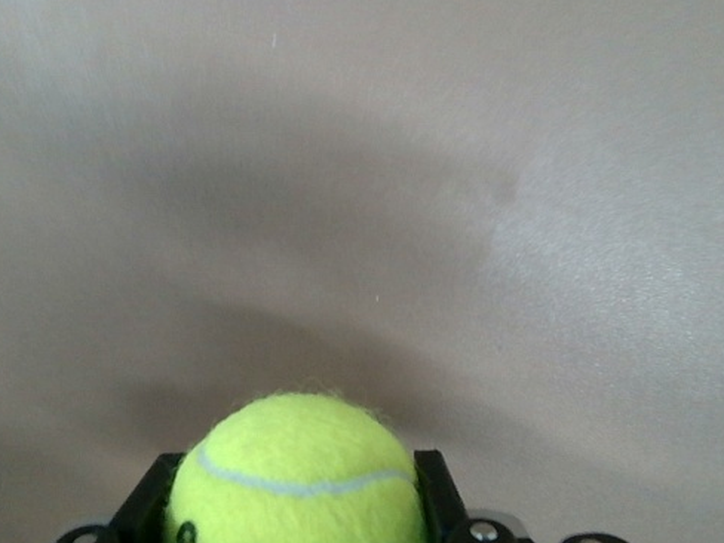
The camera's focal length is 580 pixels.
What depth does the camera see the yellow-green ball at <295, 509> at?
10.9 centimeters
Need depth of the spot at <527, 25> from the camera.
18.8 centimeters
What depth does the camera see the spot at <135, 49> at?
19.9 centimeters
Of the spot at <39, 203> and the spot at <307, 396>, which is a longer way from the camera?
The spot at <39, 203>
